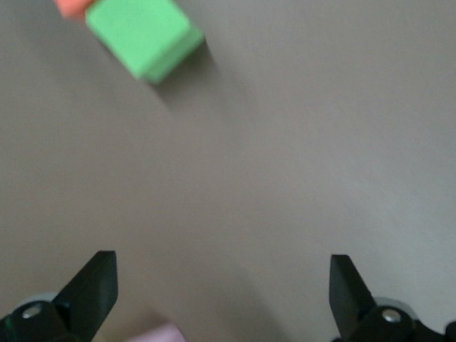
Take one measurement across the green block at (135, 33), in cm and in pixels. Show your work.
Actual span ≈ 5.9 cm
Edge pixels: (114, 53), (172, 0)
Span in pixels = √((172 − 114)² + (53 − 0)²) = 79 px
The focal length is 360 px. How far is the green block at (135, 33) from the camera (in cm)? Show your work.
Distance = focal length × actual span ÷ span in pixels = 360 × 5.9 ÷ 79 = 26.9 cm
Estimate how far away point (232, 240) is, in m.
0.35
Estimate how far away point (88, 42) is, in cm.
33.6
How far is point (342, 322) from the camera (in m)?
0.13
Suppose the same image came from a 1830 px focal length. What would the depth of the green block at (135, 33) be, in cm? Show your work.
Distance = focal length × actual span ÷ span in pixels = 1830 × 5.9 ÷ 79 = 136.7 cm
